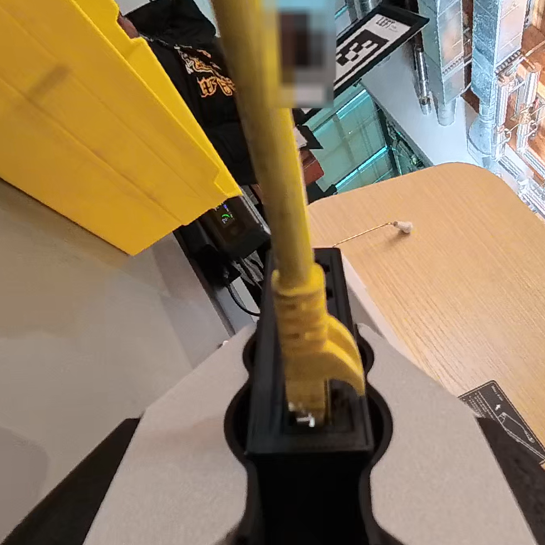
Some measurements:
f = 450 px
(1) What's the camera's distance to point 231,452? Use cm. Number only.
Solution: 8.1
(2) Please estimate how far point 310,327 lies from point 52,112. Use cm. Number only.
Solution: 25.3
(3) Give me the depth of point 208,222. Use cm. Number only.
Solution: 56.9
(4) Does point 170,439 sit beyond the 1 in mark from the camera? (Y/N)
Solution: Y
